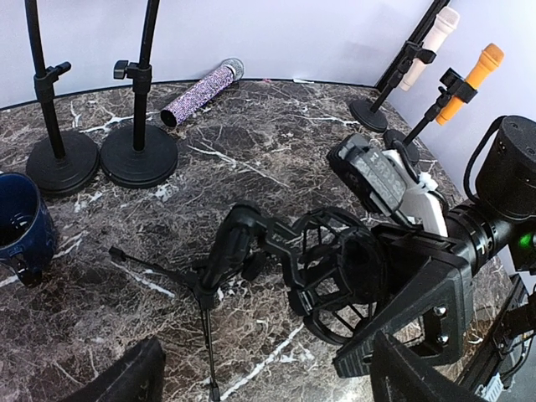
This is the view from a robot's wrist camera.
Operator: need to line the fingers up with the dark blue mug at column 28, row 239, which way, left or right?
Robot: Left, judging by the image.
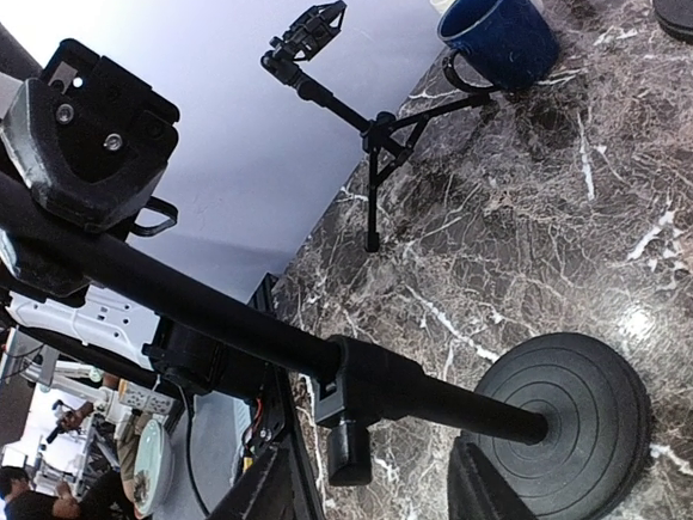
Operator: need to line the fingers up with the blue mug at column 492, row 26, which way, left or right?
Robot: Right, judging by the image.
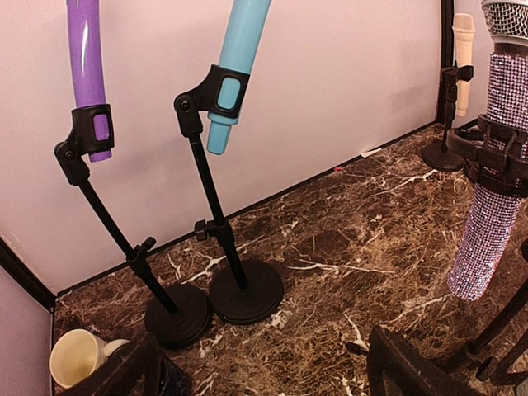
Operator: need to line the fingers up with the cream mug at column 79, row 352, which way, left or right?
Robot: Left, judging by the image.
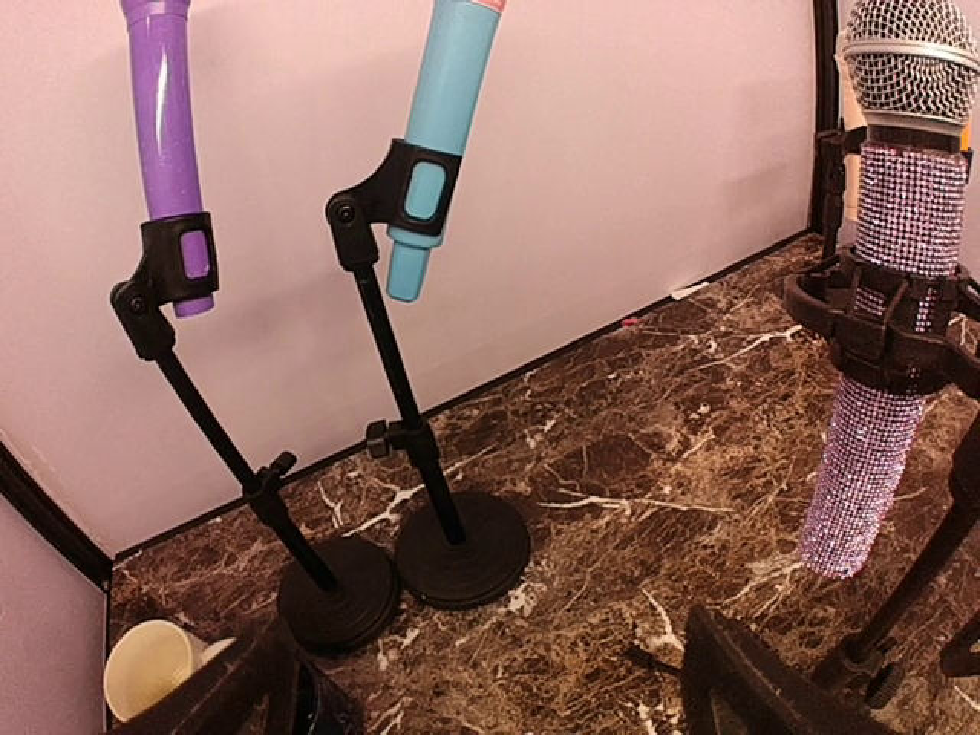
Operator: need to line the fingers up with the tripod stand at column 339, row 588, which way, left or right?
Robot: Left, judging by the image.
